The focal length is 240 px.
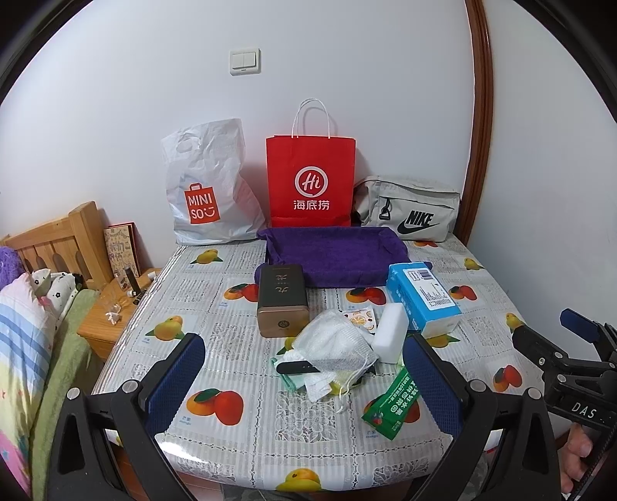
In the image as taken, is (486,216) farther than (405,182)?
Yes

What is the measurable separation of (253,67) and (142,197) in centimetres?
57.1

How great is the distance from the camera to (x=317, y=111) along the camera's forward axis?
1.910 ft

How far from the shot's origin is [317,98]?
21.97 inches

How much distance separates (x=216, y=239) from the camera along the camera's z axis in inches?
23.46

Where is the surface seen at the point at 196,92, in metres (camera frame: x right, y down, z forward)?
(-0.322, -0.525, 0.510)

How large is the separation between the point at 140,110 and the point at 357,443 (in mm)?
987

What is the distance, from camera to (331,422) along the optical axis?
259 millimetres

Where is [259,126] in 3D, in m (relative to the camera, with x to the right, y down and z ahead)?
(-0.132, -0.412, 0.597)

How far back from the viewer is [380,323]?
32.4 centimetres

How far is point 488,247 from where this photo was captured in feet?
2.180

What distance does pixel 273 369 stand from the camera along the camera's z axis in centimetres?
32.5

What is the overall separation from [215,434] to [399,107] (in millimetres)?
889

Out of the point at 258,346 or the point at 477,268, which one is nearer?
the point at 258,346

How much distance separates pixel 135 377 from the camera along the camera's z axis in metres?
0.276

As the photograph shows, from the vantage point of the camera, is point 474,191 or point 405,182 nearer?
point 405,182

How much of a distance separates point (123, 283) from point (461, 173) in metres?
1.312
